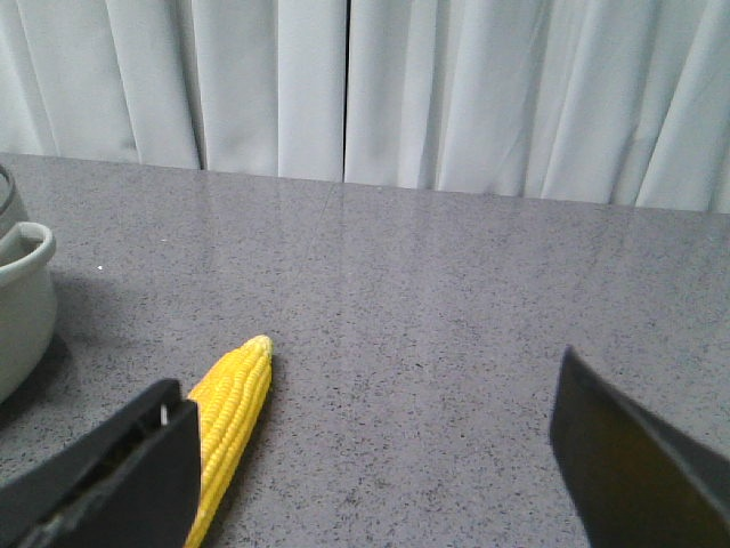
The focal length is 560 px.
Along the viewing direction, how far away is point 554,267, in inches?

~23.7 in.

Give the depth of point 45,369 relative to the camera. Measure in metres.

~0.432 m.

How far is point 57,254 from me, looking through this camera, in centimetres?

~57.7 cm.

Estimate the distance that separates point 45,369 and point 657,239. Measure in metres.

~0.648 m.

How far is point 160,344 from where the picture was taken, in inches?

~18.3 in.

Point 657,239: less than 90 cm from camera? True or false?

True.

